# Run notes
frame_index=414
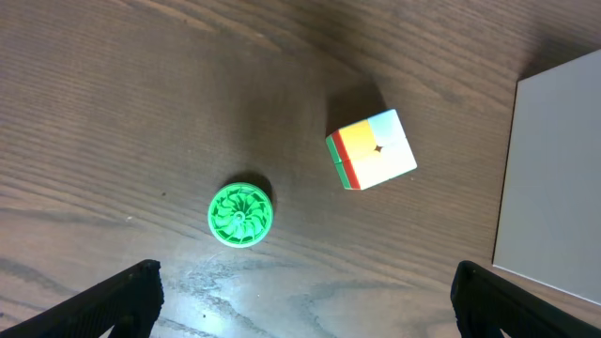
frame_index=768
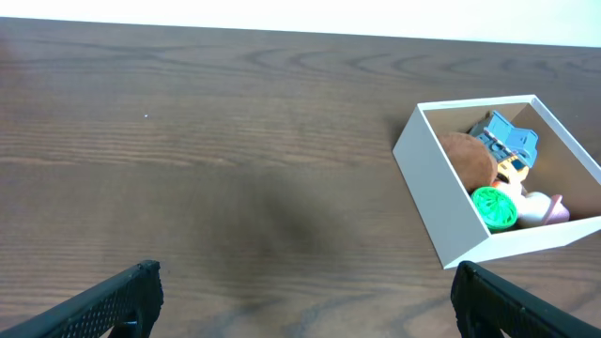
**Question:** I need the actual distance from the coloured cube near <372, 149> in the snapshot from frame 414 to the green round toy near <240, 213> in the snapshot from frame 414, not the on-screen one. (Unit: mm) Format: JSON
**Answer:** {"result_mm": 113}

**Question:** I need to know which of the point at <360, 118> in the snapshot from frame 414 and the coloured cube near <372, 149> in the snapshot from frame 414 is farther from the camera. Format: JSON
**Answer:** {"result": "point at <360, 118> in the snapshot from frame 414"}

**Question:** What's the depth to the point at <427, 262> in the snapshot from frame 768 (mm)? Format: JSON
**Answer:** {"result_mm": 379}

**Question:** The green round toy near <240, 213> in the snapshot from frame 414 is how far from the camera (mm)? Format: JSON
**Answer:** {"result_mm": 240}

